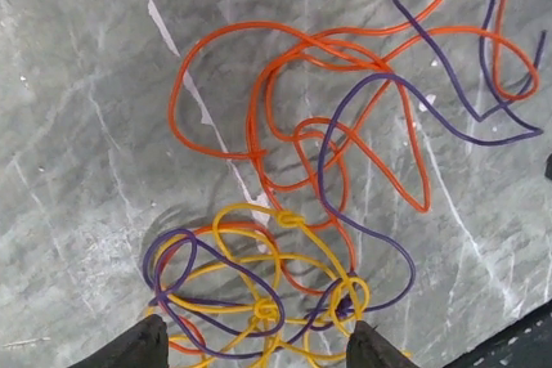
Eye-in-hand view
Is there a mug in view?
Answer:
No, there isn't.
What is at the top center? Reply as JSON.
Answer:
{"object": "orange cord"}
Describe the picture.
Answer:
Tangled orange, purple and yellow cords lie on a gray, marble-patterned surface, with dark gripper fingers at the bottom edge.
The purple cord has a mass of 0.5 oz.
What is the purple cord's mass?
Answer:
The purple cord's mass is 0.5 oz.
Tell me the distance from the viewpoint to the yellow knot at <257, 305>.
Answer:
Roughly 23.6 centimetres from the viewpoint.
